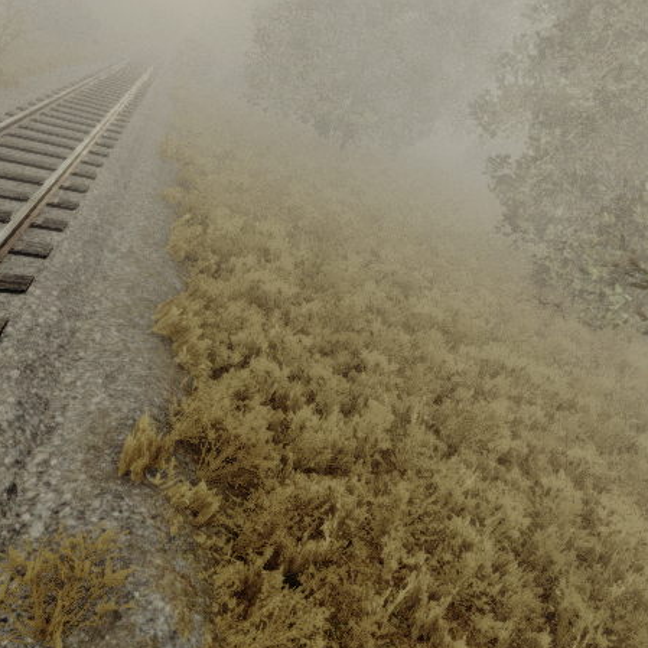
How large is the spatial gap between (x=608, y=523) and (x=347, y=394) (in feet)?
11.6

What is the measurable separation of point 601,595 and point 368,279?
22.5 ft

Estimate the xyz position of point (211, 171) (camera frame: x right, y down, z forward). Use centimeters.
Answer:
(-334, -463, 1406)

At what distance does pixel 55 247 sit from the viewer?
21.9 ft

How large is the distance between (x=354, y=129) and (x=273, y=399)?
1885 centimetres

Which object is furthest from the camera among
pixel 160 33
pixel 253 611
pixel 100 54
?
pixel 160 33

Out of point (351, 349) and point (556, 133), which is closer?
point (351, 349)

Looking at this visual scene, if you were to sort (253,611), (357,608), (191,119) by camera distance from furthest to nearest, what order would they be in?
1. (191,119)
2. (357,608)
3. (253,611)

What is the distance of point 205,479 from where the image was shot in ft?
14.7

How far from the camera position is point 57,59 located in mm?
25190

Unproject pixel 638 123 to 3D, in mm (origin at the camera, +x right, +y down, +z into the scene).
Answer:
(7780, -4964, 10627)

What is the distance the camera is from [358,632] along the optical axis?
351 cm

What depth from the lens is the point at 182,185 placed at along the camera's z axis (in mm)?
12222

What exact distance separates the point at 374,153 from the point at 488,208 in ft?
28.6

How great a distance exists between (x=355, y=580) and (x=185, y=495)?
1.70 metres

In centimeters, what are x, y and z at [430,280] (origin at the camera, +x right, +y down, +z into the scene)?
(270, -110, 1134)

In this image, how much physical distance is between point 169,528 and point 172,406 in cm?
115

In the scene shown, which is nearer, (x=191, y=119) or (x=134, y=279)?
(x=134, y=279)

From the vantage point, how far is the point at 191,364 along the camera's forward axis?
5867 mm

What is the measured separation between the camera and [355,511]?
424cm

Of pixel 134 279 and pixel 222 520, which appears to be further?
pixel 134 279

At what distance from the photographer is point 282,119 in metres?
31.8

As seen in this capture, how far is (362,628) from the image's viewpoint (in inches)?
140
